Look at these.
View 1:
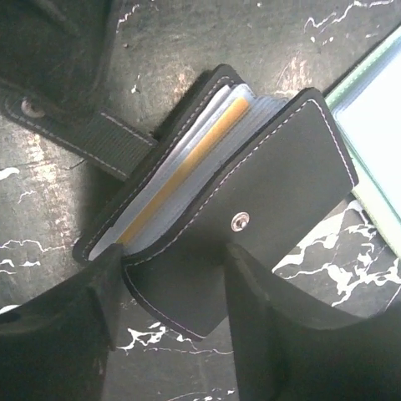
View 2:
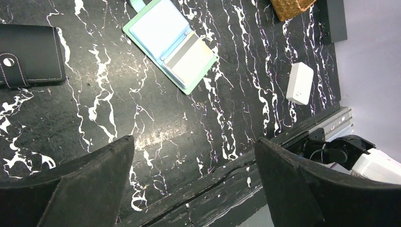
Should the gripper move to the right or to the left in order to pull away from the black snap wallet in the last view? Right
